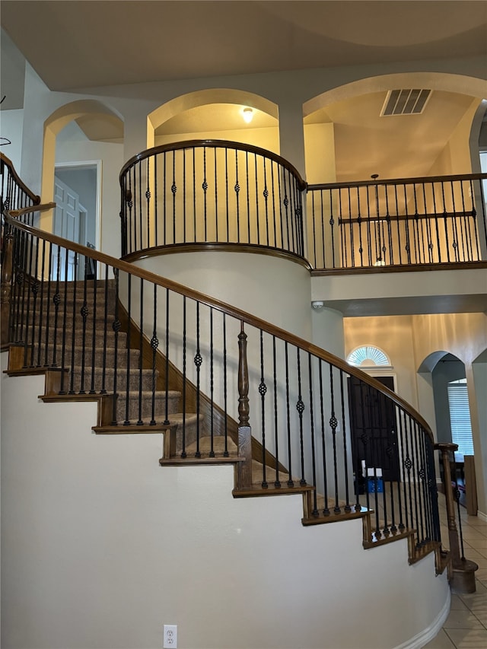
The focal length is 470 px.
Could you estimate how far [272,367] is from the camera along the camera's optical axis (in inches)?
175

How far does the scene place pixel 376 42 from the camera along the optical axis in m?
5.39

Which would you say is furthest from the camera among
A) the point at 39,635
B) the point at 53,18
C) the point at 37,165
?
the point at 37,165

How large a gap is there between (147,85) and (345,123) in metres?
3.24

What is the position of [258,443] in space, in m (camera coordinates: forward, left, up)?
(4.28, -0.13, -1.08)

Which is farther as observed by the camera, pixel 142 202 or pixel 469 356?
pixel 469 356

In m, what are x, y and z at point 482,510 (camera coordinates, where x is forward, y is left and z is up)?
(6.83, -3.43, -2.67)

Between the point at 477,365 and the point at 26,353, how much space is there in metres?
6.18

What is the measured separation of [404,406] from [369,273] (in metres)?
2.32

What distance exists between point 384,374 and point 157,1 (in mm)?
8181

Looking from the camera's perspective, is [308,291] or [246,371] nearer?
[246,371]

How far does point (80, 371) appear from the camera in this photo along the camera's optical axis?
3.41 m

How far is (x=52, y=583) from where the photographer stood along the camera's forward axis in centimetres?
288

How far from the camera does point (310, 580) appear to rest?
2.85 metres

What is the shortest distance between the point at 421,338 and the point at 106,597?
27.7 feet

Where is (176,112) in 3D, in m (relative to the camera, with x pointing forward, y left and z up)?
(6.19, 0.87, 2.76)

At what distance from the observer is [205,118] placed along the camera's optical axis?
7.24 metres

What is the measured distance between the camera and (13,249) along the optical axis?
11.7 feet

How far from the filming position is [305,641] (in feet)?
9.21

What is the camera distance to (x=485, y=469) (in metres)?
6.67

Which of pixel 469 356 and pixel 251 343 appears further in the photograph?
pixel 469 356

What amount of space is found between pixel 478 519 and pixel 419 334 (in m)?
4.08

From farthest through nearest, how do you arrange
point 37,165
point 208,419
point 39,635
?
point 37,165 → point 208,419 → point 39,635
